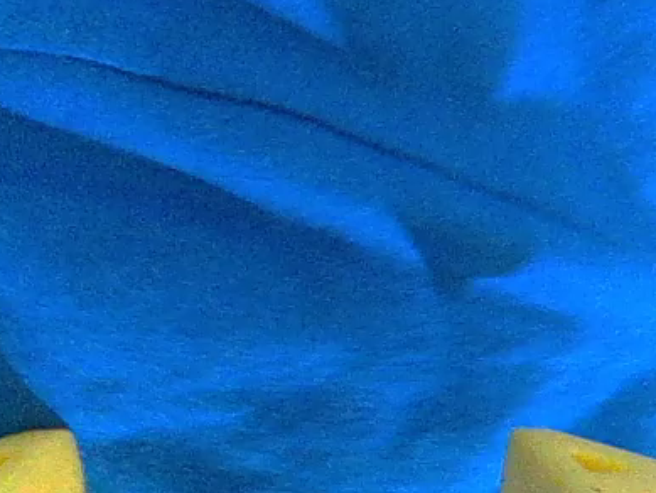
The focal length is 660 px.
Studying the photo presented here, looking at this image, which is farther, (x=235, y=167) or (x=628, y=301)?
(x=628, y=301)

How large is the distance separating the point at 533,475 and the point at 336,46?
0.06 metres

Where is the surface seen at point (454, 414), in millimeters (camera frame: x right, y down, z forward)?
(19, 26, 104)

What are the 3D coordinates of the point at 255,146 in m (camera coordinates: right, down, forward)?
(-0.009, -0.013, 0.084)

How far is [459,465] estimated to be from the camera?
10.5cm

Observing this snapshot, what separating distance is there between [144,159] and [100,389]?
3.2 centimetres

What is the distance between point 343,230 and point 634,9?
0.05 meters

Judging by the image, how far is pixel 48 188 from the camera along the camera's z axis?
0.261 feet

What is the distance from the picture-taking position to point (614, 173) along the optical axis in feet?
0.33

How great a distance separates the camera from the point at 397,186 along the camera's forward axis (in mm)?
90

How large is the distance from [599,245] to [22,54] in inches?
3.29

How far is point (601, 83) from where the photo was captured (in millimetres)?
95

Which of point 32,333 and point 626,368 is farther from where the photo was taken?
point 626,368

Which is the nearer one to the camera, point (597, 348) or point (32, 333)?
point (32, 333)

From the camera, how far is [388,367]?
98 mm

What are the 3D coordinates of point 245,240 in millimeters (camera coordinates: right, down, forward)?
(-11, -1, 88)

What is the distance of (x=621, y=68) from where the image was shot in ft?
0.31

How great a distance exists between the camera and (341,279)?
93mm

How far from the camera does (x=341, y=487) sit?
0.329 feet

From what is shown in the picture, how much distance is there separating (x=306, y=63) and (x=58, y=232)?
3.8cm

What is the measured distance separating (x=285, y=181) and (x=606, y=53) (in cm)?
4.8
